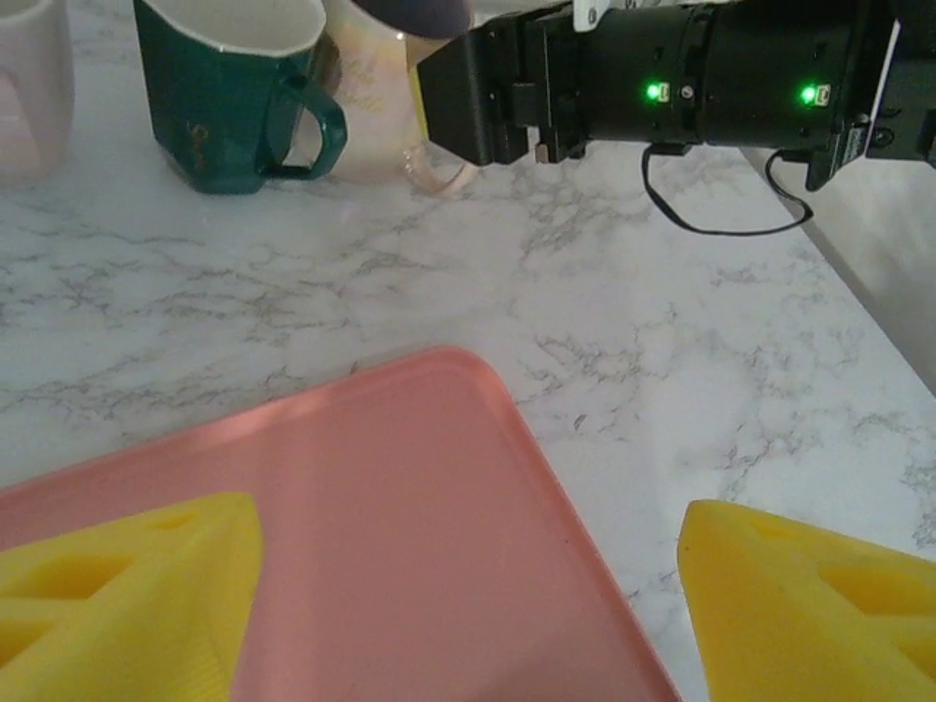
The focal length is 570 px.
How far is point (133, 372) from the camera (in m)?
0.275
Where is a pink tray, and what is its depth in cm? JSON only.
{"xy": [436, 574], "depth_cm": 28.5}
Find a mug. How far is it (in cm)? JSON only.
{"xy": [228, 65], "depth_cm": 25.2}
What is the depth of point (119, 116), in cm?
34.0
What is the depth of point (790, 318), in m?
0.526
